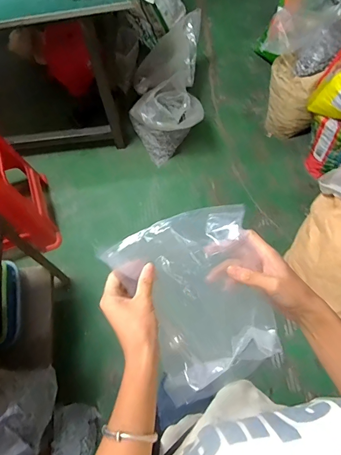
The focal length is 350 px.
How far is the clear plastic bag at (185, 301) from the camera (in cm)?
44.0
